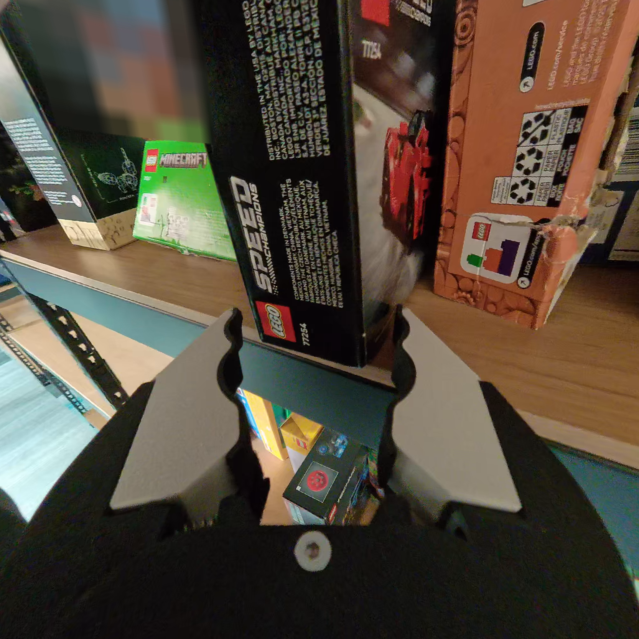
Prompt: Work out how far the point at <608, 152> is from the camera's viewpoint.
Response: ~0.121 metres

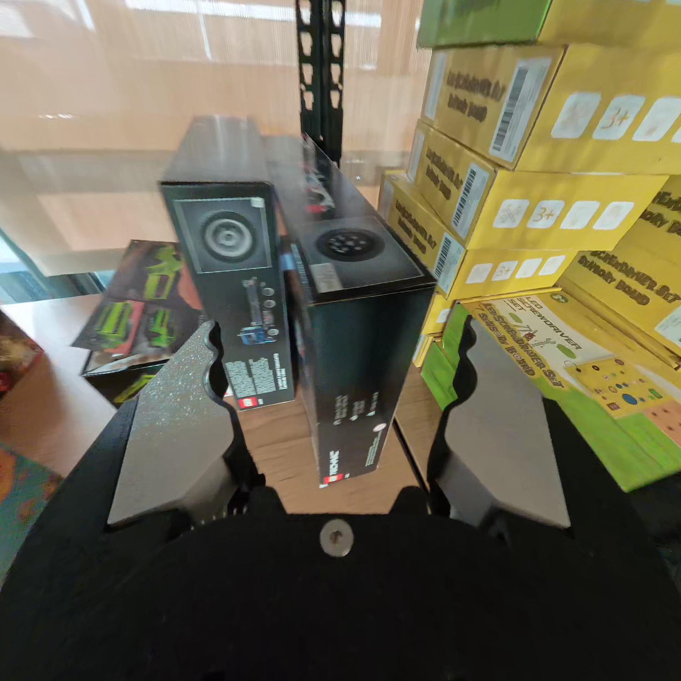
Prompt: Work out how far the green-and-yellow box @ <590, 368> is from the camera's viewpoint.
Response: ~0.276 metres

